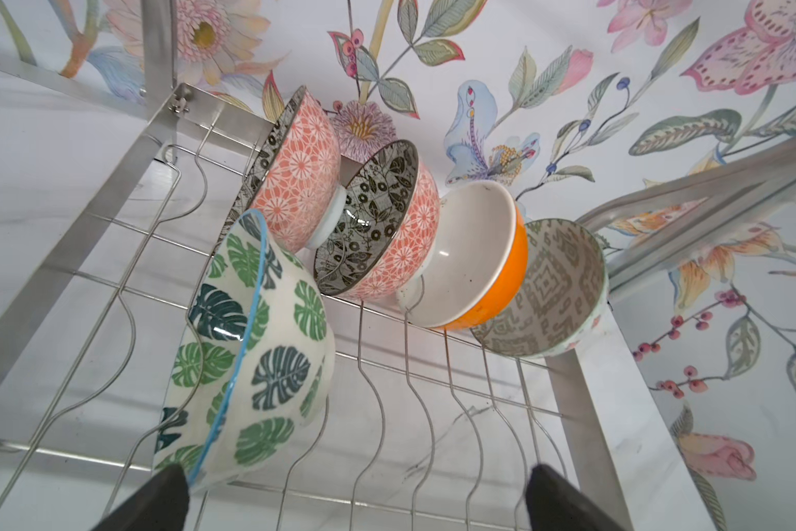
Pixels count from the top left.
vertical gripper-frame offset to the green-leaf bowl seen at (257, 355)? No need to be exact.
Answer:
up: 0.02 m
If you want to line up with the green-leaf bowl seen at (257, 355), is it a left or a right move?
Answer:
left
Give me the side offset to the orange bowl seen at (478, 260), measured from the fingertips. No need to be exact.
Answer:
right: 0.08 m
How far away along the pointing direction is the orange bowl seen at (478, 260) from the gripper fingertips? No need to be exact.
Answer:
0.16 m
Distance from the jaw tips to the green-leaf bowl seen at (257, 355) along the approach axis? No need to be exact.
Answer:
0.03 m
